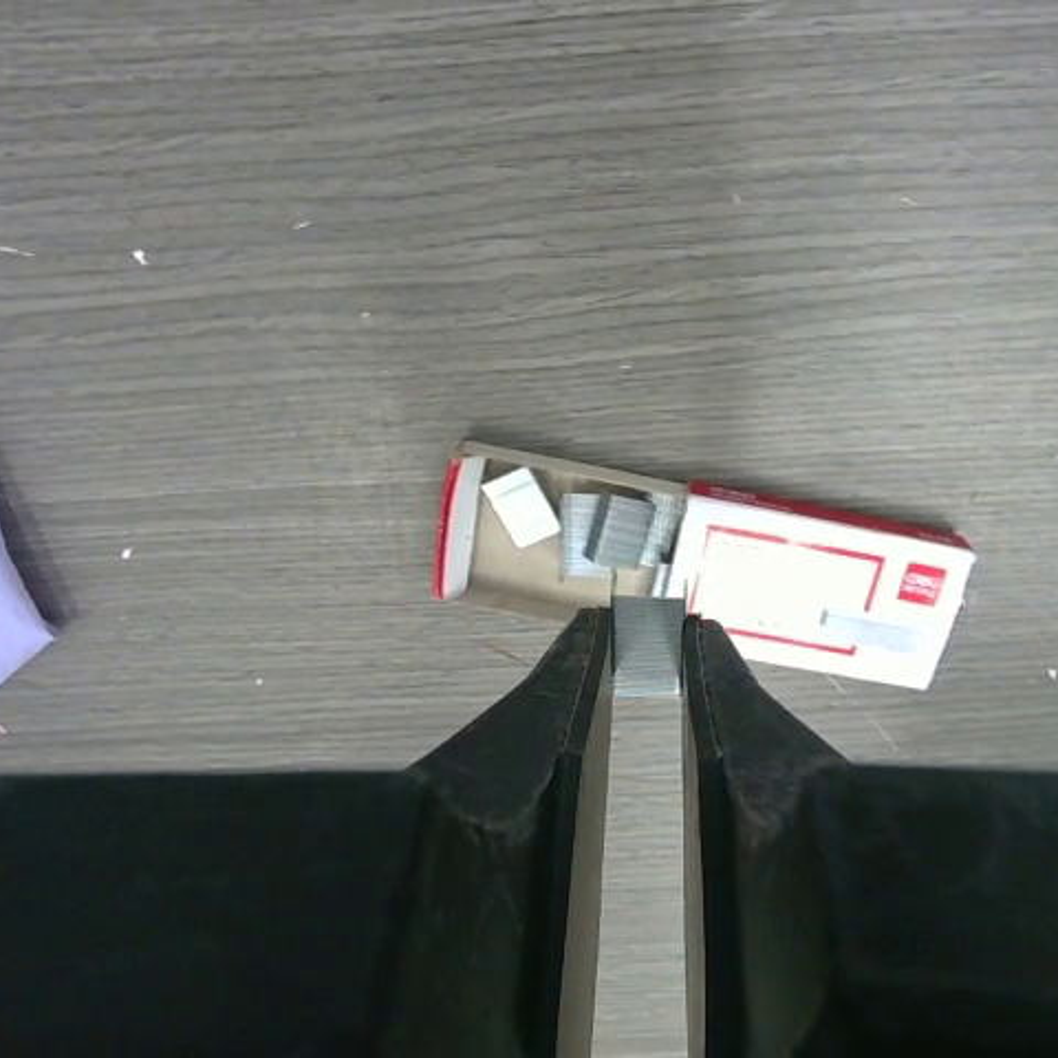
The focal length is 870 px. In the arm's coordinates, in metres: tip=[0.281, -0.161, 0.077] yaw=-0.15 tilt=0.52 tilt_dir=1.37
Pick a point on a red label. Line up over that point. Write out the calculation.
Red label: at (924, 583)
Spot straight below the gripper: (639, 631)
Offset right in the image ≈ 0.068 m
Offset up in the image ≈ -0.013 m (as if seen from straight overhead; perspective puts the point's pixel above the landing spot)
Image right, in the arm's axes = (cos(yaw), sin(yaw)) = (cos(-0.15), sin(-0.15)) = (0.989, -0.149)
Image up, in the arm's axes = (-sin(yaw), cos(yaw)) = (0.149, 0.989)
Move = offset right · image right + offset up · image up = 0.068 · (0.989, -0.149) + (-0.013) · (0.149, 0.989) = (0.065, -0.023) m
Target = tip + move = (0.281, -0.161) + (0.065, -0.023) = (0.346, -0.184) m
Length of the move = √(0.065² + (-0.023)²) = 0.069 m
Lined up before moving (within 0.02 m)? 0.069 ≥ 0.02, so no
